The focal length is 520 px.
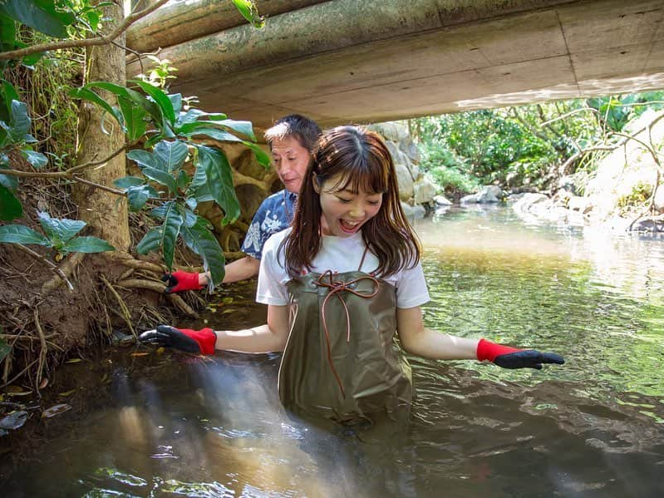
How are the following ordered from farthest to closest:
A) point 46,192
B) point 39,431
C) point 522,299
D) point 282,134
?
point 522,299 > point 46,192 > point 282,134 > point 39,431

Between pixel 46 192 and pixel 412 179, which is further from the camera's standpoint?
pixel 412 179

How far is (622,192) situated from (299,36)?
8795 mm

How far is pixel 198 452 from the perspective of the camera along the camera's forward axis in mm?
2001

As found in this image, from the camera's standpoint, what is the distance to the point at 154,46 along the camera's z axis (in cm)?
364

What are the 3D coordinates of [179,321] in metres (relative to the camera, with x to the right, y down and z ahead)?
(-1.11, 0.53, 3.79)

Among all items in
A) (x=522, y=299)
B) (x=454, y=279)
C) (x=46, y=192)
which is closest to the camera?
(x=46, y=192)

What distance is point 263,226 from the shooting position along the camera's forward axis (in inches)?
114

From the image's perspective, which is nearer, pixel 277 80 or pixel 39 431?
pixel 39 431

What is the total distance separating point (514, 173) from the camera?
67.9ft

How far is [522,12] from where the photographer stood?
2.36 m

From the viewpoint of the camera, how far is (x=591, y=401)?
244cm

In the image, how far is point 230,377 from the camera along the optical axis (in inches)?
112

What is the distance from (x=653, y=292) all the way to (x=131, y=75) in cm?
465

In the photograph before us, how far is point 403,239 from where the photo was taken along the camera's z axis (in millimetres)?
1821

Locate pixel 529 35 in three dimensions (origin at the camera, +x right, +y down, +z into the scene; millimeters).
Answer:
(1011, -1091, 2650)

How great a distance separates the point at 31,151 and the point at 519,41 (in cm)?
240

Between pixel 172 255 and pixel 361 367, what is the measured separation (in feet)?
2.41

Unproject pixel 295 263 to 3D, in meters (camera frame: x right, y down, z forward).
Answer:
(-0.13, 0.05, 1.79)

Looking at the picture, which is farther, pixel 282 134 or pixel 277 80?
pixel 277 80

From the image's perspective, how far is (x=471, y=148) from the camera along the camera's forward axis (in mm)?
22189

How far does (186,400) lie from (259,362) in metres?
0.60

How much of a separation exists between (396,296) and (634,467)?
3.51 ft
